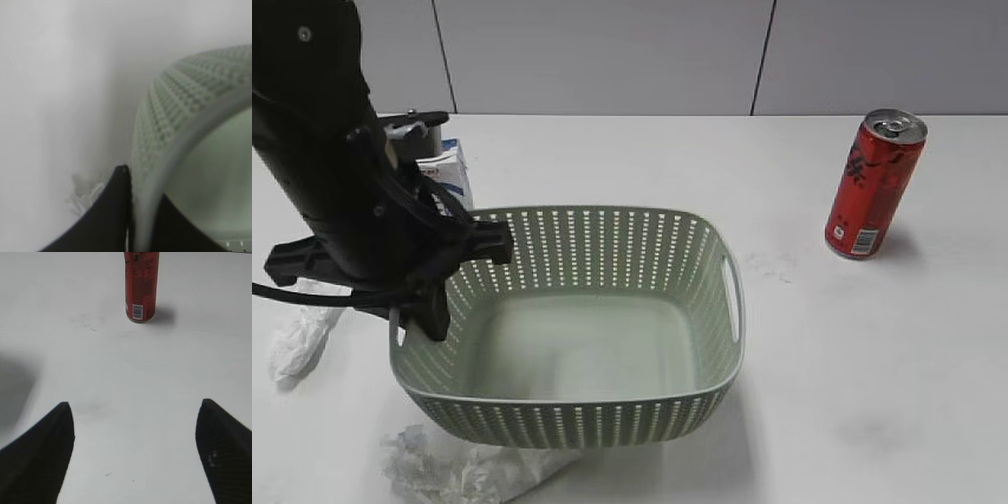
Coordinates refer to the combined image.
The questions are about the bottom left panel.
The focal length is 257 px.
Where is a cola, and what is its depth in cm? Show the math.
Location: (141, 286)
Edge pixels: (125, 287), (156, 287)
Apparent size = 156 - 125 = 31 px
True size ≈ 5.2 cm
Distance = focal length × true size / apparent size = 257 × 5.2 / 31 = 43.1 cm
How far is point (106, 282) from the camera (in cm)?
54.3
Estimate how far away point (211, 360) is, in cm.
41.8
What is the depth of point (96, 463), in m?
0.32
